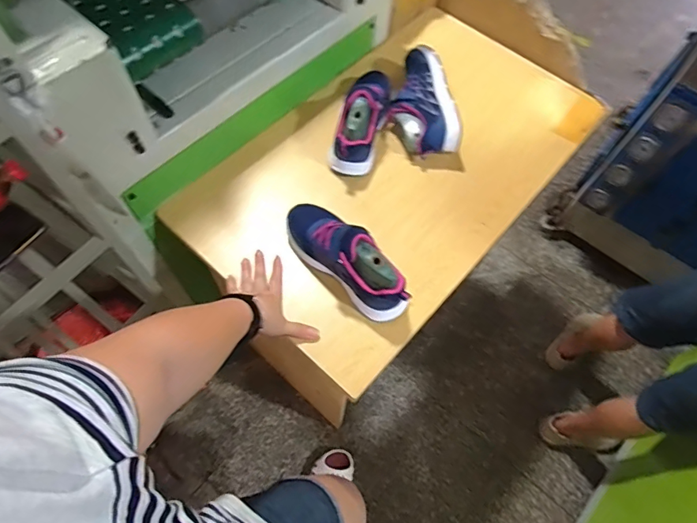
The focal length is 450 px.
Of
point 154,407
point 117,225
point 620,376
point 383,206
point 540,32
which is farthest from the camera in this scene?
point 620,376

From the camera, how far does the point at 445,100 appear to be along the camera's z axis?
818mm

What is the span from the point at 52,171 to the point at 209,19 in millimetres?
323

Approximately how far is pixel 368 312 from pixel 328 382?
405 millimetres

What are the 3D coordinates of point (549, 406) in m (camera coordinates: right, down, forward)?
(0.615, 0.444, 1.388)

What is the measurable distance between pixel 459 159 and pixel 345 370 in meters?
0.47

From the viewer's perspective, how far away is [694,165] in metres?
1.19

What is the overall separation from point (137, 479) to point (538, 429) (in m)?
1.35

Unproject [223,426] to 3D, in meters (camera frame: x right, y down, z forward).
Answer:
(-0.371, 0.487, 1.342)

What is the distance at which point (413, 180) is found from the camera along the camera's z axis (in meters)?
0.85

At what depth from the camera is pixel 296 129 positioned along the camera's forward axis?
0.89 m

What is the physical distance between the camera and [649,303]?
100.6cm

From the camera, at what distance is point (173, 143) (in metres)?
0.72

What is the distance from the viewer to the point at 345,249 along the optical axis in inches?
25.67

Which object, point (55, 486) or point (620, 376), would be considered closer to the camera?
point (55, 486)

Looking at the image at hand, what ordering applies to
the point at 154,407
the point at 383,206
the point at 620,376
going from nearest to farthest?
1. the point at 154,407
2. the point at 383,206
3. the point at 620,376

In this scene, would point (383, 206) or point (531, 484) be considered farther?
point (531, 484)

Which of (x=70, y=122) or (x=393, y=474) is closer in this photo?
(x=70, y=122)

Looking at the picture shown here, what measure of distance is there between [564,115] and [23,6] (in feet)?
3.02

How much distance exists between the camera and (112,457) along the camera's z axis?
245mm

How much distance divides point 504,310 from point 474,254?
36.30 inches

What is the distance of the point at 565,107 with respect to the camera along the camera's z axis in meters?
0.94

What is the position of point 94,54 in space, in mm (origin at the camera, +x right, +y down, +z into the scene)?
(-303, -247, 541)
